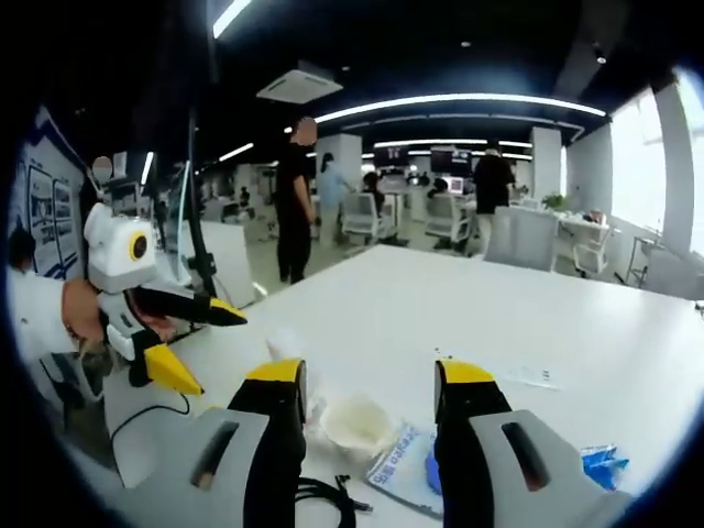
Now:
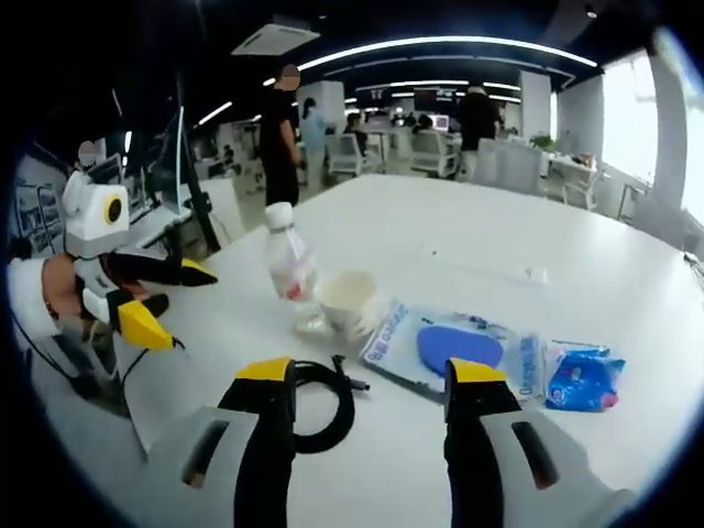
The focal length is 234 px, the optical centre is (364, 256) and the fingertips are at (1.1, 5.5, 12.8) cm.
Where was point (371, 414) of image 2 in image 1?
out of view
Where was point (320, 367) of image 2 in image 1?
[323, 485]
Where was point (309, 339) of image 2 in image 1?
[314, 449]
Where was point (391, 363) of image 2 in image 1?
[396, 485]
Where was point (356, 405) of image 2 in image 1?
[358, 521]
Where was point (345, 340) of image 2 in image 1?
[351, 463]
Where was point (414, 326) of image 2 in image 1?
[423, 448]
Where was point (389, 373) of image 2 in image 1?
[394, 496]
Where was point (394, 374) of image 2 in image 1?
[398, 497]
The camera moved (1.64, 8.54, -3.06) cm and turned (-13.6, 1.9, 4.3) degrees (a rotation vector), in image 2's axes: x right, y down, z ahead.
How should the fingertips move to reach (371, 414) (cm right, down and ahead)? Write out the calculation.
Match in image 1: out of view, so can't triangulate
Estimated depth ≈ 20.3 cm
Right of the camera ≈ 0.7 cm
Down from the camera ≈ 16.5 cm
From the fingertips = (right, down, depth) − fingertips = (0.7, 16.5, 20.3) − (1.1, 5.5, 12.8) = (-0.4, 11.0, 7.5) cm
Between the fingers? no
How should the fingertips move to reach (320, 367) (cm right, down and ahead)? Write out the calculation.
Match in image 1: (323, 485)
Lens distortion: too large to triangulate
Estimated depth ≈ 24.5 cm
Right of the camera ≈ -5.1 cm
Down from the camera ≈ 12.9 cm
From the fingertips = (right, down, depth) − fingertips = (-5.1, 12.9, 24.5) − (1.1, 5.5, 12.8) = (-6.2, 7.4, 11.7) cm
Between the fingers? no
